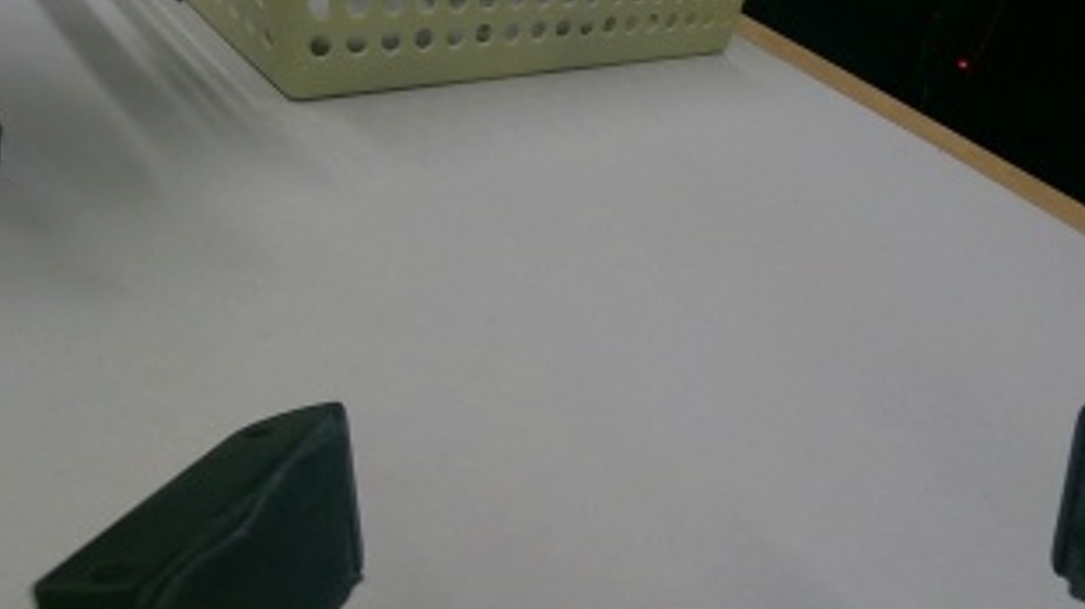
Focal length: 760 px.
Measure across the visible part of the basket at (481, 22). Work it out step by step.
Physical size ≈ 26.9 cm
Opposite edges: (218, 31), (733, 31)
Size in the image = 733 − 218 = 515 px
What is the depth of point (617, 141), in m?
0.34
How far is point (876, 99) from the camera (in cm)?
51.6
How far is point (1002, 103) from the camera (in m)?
1.79
